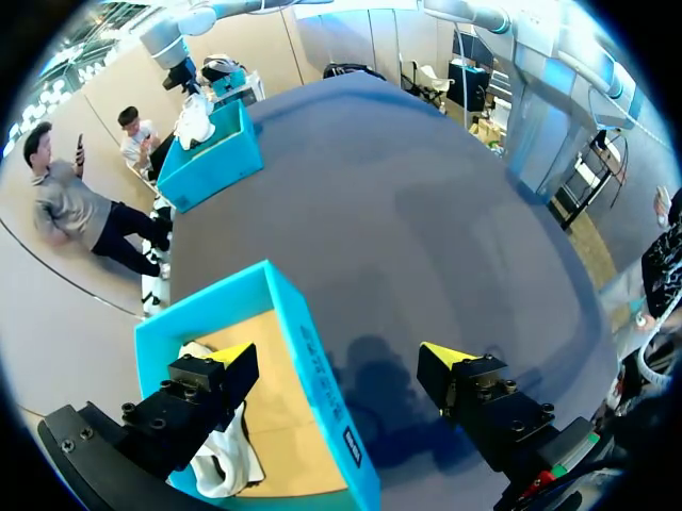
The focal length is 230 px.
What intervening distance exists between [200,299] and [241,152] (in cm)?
42.6

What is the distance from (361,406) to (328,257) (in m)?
0.270

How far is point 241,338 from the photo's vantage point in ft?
1.215

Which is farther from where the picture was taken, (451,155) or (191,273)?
(451,155)

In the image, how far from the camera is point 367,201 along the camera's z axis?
1.541 feet

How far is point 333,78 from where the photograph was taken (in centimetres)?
91.7

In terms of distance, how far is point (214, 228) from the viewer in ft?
1.690

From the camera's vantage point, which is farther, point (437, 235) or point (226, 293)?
point (437, 235)

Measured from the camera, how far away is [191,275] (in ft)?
1.516

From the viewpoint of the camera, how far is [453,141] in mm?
535

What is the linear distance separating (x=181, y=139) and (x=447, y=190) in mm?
710

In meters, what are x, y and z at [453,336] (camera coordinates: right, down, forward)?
(0.188, 0.125, 0.321)

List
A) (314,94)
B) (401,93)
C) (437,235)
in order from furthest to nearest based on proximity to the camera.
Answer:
(314,94) > (401,93) > (437,235)

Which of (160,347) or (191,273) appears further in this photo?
(191,273)

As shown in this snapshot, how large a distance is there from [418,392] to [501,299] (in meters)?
0.222

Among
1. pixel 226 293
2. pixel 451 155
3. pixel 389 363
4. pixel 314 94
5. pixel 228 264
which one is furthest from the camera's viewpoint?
pixel 314 94

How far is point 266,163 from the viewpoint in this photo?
0.599 m

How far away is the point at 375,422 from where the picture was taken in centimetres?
28.1

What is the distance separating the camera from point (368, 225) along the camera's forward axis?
17.41 inches

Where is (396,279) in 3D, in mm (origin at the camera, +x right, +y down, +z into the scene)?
(101, 32, 383)

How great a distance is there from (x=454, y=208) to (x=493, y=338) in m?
0.277

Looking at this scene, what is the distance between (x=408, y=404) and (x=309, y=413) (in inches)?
6.16

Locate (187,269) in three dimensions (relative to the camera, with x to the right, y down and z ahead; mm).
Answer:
(-380, 22, 472)
